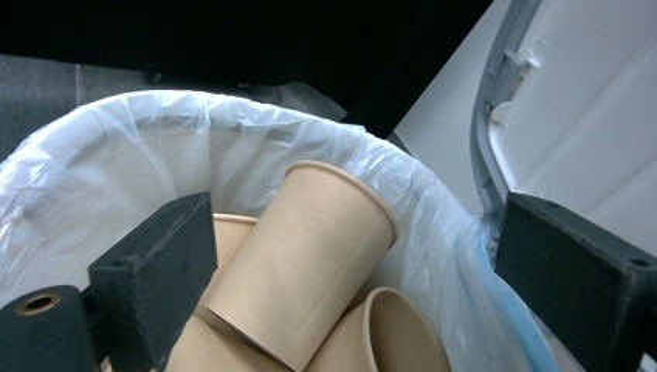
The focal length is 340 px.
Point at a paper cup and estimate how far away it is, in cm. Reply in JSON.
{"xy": [323, 236], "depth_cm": 15.0}
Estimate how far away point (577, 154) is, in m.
0.147
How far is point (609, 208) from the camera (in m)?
0.135
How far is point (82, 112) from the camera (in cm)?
12.9
